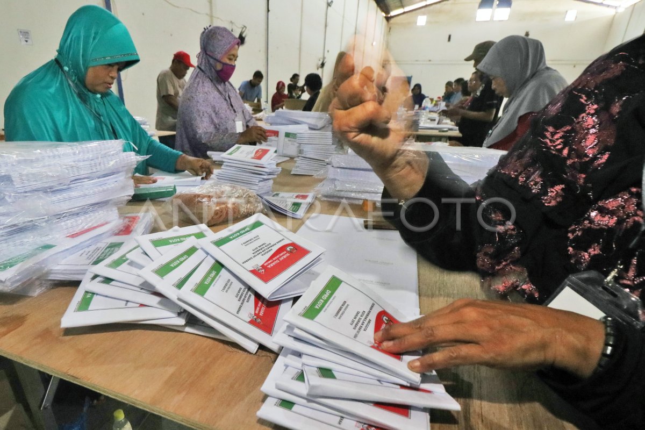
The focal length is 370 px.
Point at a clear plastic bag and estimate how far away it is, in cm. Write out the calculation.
Pixel: (216, 203)
Edges: (172, 206), (261, 202)
Apparent size = √((261 − 172)² + (206 − 202)²) = 89 px
True size ≈ 19.2 cm
Distance = focal length × true size / apparent size = 370 × 19.2 / 89 = 79.8 cm
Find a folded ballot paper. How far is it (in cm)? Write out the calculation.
Pixel: (373, 389)
Edges: (305, 379), (458, 403)
Apparent size = √((458 − 305)² + (403 − 379)²) = 155 px
True size ≈ 15.9 cm
Distance = focal length × true size / apparent size = 370 × 15.9 / 155 = 38.0 cm
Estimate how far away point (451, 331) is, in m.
0.40
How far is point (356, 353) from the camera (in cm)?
39.8
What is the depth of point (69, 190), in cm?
63.6
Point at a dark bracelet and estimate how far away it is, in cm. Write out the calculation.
Pixel: (607, 342)
Edges: (602, 371), (612, 317)
Apparent size = √((612 − 602)² + (371 − 317)²) = 55 px
True size ≈ 5.7 cm
Distance = focal length × true size / apparent size = 370 × 5.7 / 55 = 38.3 cm
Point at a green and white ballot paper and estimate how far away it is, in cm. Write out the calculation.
Pixel: (216, 296)
Edges: (155, 258), (279, 346)
Apparent size = √((279 − 155)² + (346 − 258)²) = 152 px
True size ≈ 19.6 cm
Distance = focal length × true size / apparent size = 370 × 19.6 / 152 = 47.7 cm
